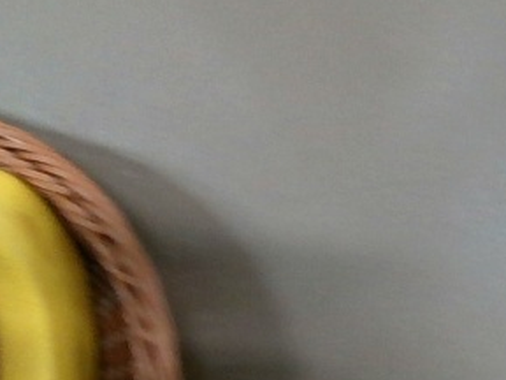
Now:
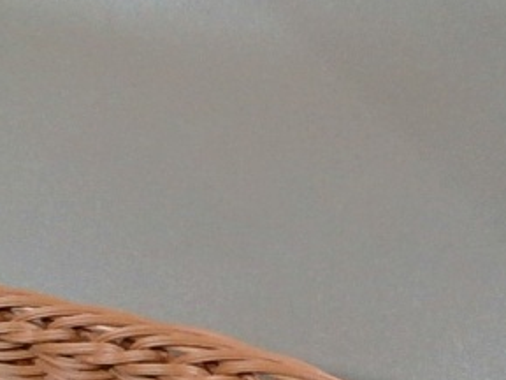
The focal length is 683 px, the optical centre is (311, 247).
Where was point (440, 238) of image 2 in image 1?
[182, 53]
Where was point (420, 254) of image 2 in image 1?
[168, 64]
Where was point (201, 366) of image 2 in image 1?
out of view
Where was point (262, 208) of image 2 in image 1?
[67, 24]
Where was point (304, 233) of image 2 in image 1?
[93, 44]
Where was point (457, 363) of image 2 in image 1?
[181, 142]
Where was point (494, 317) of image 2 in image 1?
[210, 112]
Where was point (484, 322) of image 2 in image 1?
[202, 115]
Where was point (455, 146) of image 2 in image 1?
out of view
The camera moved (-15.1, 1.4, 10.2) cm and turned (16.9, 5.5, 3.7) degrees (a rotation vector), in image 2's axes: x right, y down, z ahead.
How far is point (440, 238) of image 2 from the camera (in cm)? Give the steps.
Match in image 1: (182, 53)
Lens distortion: small
With the camera's turn undone = (182, 53) rotated by (-16.9, -5.5, -3.7) degrees = (113, 268)
Parallax in x = 113 - 440 = -327 px
Pixels from centre = 113 - 311 = -198 px
Depth = (focal length × move right - pixels from centre × move ahead) / parallax = (683 × (-15.1) - (-198) × 10.2) / (-327) = (-10313.3 - (-2019.6)) / (-327) = -8293.7 / (-327) = 25.4 cm
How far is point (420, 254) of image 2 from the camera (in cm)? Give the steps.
Match in image 1: (168, 64)
Lens distortion: small
With the camera's turn undone = (168, 64) rotated by (-16.9, -5.5, -3.7) degrees = (98, 279)
Parallax in x = 98 - 420 = -322 px
Pixels from centre = 98 - 311 = -213 px
Depth = (focal length × move right - pixels from centre × move ahead) / parallax = (683 × (-15.1) - (-213) × 10.2) / (-322) = (-10313.3 - (-2172.6)) / (-322) = -8140.7 / (-322) = 25.3 cm
